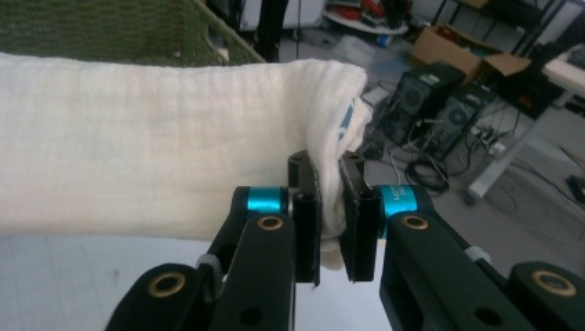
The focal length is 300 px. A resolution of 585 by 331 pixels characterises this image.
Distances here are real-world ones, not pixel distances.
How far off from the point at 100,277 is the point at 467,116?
1.560 metres

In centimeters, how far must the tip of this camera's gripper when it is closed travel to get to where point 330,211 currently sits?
2.3

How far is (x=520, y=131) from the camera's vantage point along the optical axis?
6.568 feet

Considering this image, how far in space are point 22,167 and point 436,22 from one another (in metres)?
3.219

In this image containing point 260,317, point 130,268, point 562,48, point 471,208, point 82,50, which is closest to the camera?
point 260,317

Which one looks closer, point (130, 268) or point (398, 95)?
point (130, 268)

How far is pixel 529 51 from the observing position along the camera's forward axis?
218.8 centimetres

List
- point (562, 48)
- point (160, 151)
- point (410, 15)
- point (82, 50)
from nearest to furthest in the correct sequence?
1. point (160, 151)
2. point (82, 50)
3. point (562, 48)
4. point (410, 15)

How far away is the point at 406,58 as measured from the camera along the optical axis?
2.560 meters

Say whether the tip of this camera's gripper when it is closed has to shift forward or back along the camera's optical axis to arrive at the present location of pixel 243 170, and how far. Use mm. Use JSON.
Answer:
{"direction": "forward", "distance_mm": 30}

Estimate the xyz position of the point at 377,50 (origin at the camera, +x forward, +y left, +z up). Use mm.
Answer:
(2565, -739, 996)

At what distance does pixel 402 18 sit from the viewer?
109.59 inches

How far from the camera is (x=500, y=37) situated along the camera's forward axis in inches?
98.00

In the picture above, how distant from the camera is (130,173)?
13.5 centimetres

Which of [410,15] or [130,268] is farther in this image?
[410,15]

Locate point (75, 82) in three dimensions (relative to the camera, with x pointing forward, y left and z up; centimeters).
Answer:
(14.9, 10.8, 4.2)

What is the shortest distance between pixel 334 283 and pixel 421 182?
1.288 m

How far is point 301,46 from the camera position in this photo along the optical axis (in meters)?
2.311

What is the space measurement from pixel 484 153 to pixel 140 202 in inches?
79.13

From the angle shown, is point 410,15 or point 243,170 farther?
point 410,15

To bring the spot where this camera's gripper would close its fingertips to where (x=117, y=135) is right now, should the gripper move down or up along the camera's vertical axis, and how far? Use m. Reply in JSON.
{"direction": "up", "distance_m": 0.022}

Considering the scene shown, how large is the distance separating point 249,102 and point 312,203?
0.075 meters

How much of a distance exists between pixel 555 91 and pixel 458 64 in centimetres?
64.0

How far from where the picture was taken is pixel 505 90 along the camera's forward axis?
2264 mm

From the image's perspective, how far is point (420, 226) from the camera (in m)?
0.068

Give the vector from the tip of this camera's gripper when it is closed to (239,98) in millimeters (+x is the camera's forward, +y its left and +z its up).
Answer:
(26, 33, 39)

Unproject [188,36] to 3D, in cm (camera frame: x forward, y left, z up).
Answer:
(48.2, 16.7, 21.0)
